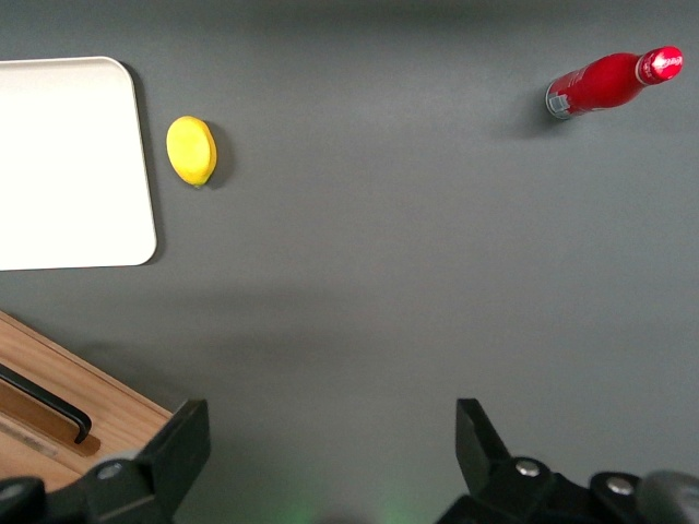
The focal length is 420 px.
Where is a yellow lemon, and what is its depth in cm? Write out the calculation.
Pixel: (190, 141)
Edges: (178, 118), (205, 182)
Size in pixels = sqrt((205 - 178)^2 + (182 - 118)^2) = 69 px
Actual size ≈ 8.3 cm
Depth = focal length * actual size / size in pixels = 420 * 8.3 / 69 = 50.5 cm
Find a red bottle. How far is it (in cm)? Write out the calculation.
Pixel: (613, 81)
Edges: (604, 56), (624, 103)
Size in pixels = sqrt((624 - 604)^2 + (103 - 56)^2) = 51 px
Actual size ≈ 5.1 cm
Depth = focal length * actual size / size in pixels = 420 * 5.1 / 51 = 42.0 cm
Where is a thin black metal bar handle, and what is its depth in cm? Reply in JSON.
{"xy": [8, 376], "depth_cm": 48.6}
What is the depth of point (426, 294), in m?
0.596
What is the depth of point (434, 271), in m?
0.589
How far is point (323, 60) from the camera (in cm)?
52.9
